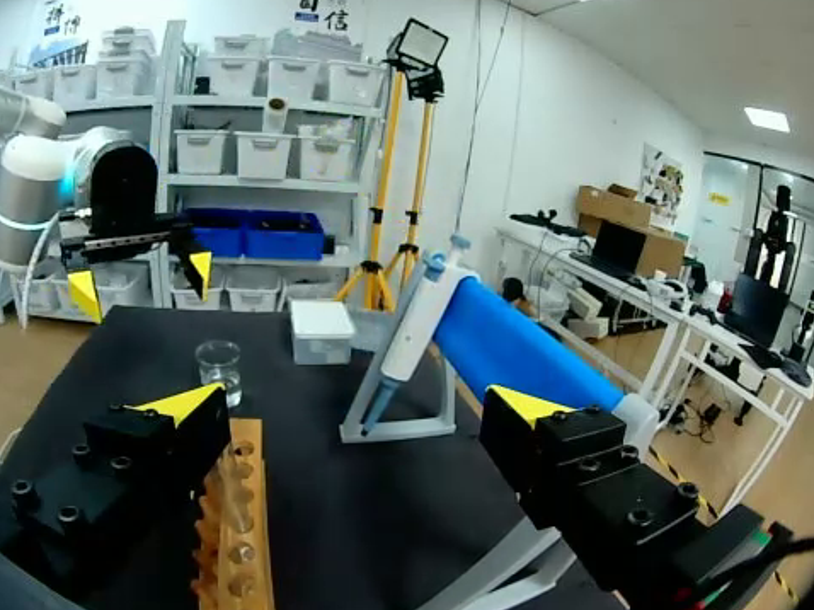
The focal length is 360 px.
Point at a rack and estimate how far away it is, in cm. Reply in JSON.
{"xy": [234, 539], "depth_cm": 20.7}
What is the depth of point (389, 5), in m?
2.06
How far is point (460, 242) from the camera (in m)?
0.30
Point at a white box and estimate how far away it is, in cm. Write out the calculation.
Pixel: (321, 329)
Opposite edges: (292, 333), (355, 333)
Apparent size = 355 - 292 = 63 px
True size ≈ 10.8 cm
Distance from the camera = focal length × true size / apparent size = 360 × 10.8 / 63 = 61.7 cm
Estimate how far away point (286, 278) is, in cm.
227.0
